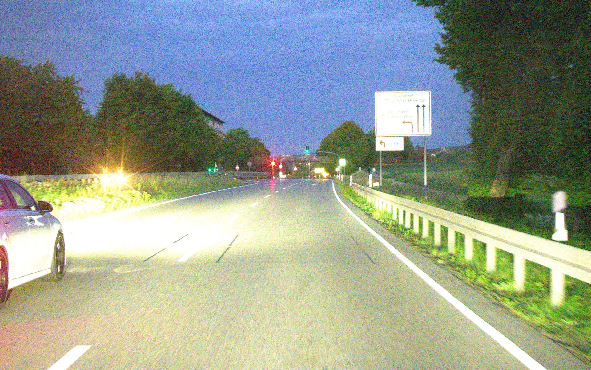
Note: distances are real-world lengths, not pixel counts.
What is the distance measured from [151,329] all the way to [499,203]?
1933 centimetres

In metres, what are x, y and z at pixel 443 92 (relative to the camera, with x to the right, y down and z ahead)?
(6.76, -3.96, 47.57)

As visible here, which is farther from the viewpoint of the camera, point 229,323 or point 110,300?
point 110,300

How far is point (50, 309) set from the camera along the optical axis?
36.3ft

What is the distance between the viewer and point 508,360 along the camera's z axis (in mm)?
8217

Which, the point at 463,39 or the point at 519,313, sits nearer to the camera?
the point at 519,313

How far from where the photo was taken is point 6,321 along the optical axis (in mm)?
10027

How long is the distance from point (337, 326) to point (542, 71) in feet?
53.5

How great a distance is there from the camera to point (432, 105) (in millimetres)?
47665

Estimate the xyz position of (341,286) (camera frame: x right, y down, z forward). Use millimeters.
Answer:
(597, 1311, 13245)

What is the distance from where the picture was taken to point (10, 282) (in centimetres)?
1092

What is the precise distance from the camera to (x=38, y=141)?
78969 millimetres

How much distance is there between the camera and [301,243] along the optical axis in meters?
20.0

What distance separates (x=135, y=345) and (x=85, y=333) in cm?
70

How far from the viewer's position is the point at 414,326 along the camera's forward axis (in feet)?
32.6

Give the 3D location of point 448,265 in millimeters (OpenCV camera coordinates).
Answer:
(2391, 1291, 16232)

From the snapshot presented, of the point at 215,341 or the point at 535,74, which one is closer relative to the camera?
the point at 215,341

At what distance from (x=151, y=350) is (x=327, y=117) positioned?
39589 millimetres

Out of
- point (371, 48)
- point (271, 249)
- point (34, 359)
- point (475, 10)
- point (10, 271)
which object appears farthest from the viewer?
point (371, 48)

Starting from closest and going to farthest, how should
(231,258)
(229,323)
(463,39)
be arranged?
(229,323) < (231,258) < (463,39)

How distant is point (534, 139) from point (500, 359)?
17.9 metres

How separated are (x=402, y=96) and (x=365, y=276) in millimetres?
33981

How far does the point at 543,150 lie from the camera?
28.0 metres
